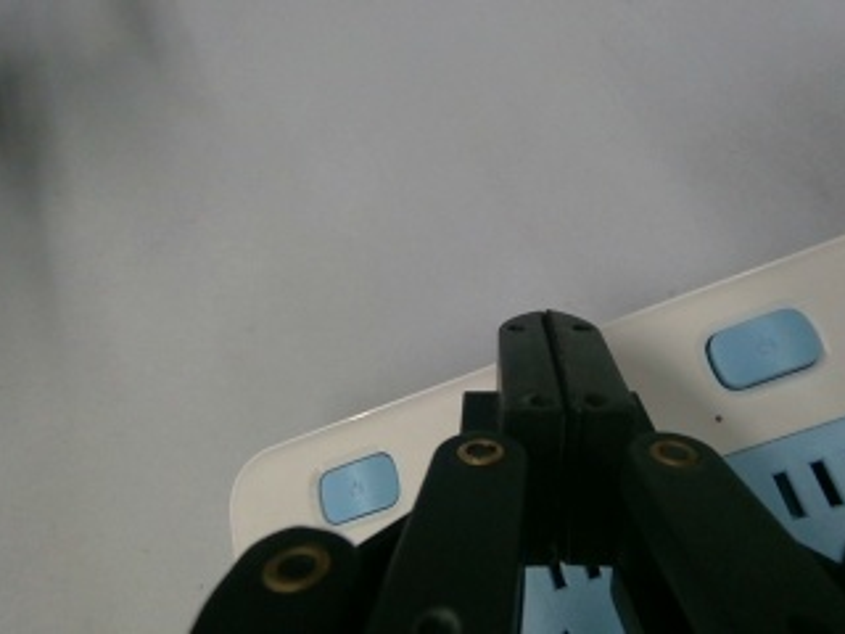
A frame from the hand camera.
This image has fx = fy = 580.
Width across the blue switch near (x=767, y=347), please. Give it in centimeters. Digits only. 1.0
